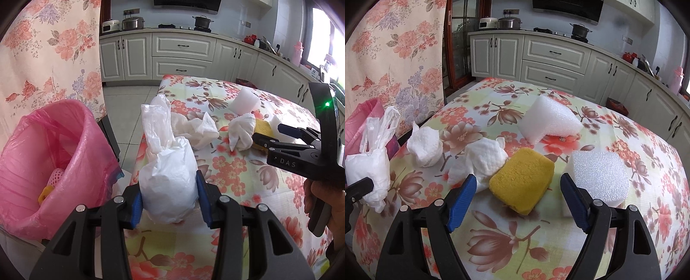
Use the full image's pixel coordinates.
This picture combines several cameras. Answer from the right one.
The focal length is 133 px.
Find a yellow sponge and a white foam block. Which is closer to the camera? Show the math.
Yellow sponge: pixel (524, 176), depth ≈ 13.0 cm
White foam block: pixel (601, 174), depth ≈ 10.8 cm
Depths: 10.8 < 13.0
Answer: white foam block
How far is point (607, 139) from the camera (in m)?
0.222
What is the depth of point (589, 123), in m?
0.250
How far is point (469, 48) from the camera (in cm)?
157.0
